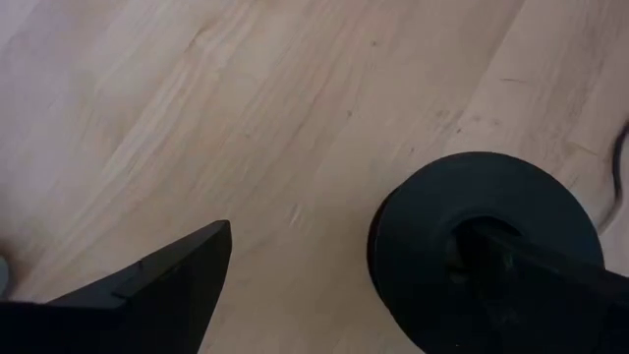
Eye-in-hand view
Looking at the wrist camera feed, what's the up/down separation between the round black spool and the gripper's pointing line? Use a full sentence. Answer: Seen from the wrist camera, the round black spool sits off the gripper axis vertically, at 1.7 centimetres up.
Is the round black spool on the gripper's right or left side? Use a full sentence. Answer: Compared with the jaws, the round black spool is off to the right.
